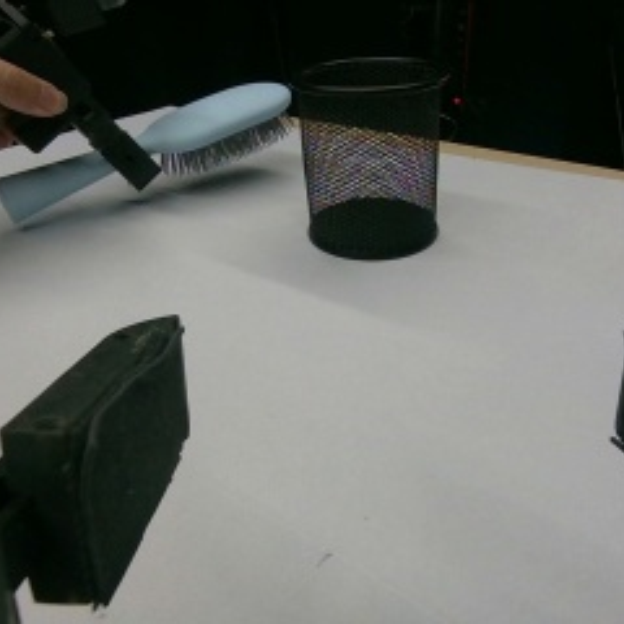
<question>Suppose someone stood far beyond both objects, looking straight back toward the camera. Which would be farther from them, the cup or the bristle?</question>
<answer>the cup</answer>
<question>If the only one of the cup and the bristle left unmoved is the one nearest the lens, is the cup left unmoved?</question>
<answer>yes</answer>
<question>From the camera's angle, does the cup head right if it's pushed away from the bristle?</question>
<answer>yes</answer>
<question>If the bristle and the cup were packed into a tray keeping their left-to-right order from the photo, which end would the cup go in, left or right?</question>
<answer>right</answer>
